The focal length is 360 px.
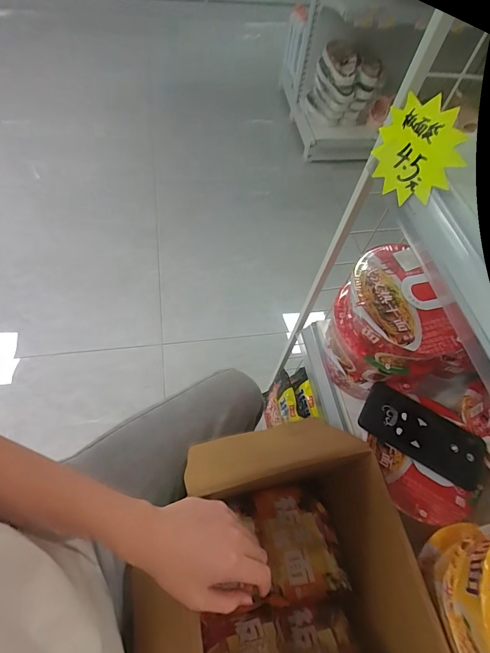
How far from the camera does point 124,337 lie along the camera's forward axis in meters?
1.179

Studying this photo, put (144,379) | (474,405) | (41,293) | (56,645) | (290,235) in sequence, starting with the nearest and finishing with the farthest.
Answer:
(56,645)
(474,405)
(144,379)
(41,293)
(290,235)

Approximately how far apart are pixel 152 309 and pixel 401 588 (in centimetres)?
104.9

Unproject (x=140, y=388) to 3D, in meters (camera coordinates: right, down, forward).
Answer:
(-0.328, 0.193, 1.117)

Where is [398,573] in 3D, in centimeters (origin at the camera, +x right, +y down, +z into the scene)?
(17.5, 28.2, 40.9)

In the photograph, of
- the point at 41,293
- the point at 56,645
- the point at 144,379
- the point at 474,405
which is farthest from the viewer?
the point at 41,293

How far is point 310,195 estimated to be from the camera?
1.552 metres

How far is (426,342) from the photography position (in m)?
0.413

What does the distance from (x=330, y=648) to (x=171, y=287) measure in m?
1.081

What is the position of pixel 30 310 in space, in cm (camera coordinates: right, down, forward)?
(-73.3, -5.3, 121.8)

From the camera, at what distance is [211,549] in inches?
12.46

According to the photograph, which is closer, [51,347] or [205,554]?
[205,554]

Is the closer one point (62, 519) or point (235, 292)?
point (62, 519)

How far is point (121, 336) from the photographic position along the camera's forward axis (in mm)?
1183

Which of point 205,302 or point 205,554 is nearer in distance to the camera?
point 205,554

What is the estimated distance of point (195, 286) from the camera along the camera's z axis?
4.361 feet

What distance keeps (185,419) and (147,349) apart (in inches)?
27.76

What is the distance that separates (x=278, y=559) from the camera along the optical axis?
19.93 inches

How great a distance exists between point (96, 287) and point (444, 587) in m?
1.277

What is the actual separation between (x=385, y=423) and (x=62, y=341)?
1042mm

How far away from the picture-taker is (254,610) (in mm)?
477

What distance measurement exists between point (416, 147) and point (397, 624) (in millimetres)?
499

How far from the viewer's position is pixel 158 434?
0.494 meters
